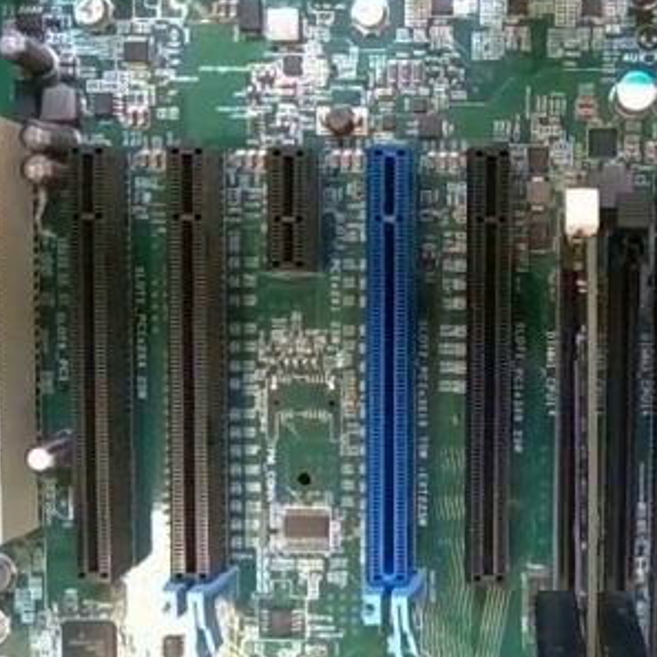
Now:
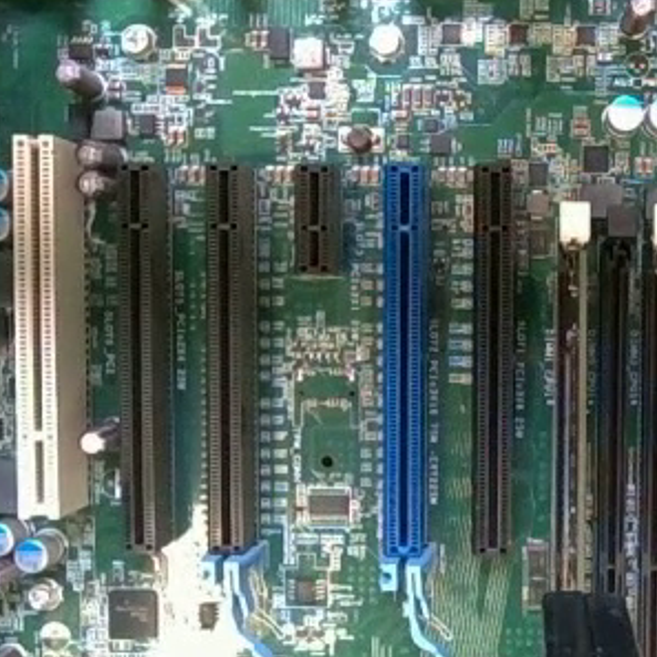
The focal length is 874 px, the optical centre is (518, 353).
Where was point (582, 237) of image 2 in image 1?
[590, 228]
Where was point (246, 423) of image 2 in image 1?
[213, 436]
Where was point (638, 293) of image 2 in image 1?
[650, 291]
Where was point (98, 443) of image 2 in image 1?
[47, 459]
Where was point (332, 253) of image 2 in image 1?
[309, 246]
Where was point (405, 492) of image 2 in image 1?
[391, 512]
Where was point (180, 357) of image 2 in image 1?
[140, 362]
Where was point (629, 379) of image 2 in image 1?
[640, 387]
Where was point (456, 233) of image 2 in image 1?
[448, 225]
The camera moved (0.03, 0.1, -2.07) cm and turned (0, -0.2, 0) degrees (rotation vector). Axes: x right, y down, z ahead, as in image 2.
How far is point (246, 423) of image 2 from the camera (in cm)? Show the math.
Match in image 1: (213, 436)
Lens distortion: small
Without the rotation = (213, 436) rotated by (0, 0.2, 0) degrees = (216, 436)
Disparity in x = 216 - 246 = -30 px
Pixels from centre = 216 - 518 = -302 px
Depth = (focal length * move right - pixels from centre * move ahead) / disparity = (874 * 0.03 - (-302) * (-2.07)) / (-30) = (26.22 - 625.14) / (-30) = -598.92 / (-30) = 20.0 cm
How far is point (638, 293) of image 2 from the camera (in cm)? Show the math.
Match in image 1: (650, 291)
Lens distortion: small
Without the rotation = (650, 291) rotated by (0, 0.2, 0) degrees = (653, 291)
Disparity in x = 653 - 638 = 15 px
Pixels from centre = 653 - 518 = 135 px
Depth = (focal length * move right - pixels from centre * move ahead) / disparity = (874 * 0.03 - 135 * (-2.07)) / 15 = (26.22 - (-279.45)) / 15 = 305.67 / 15 = 20.4 cm
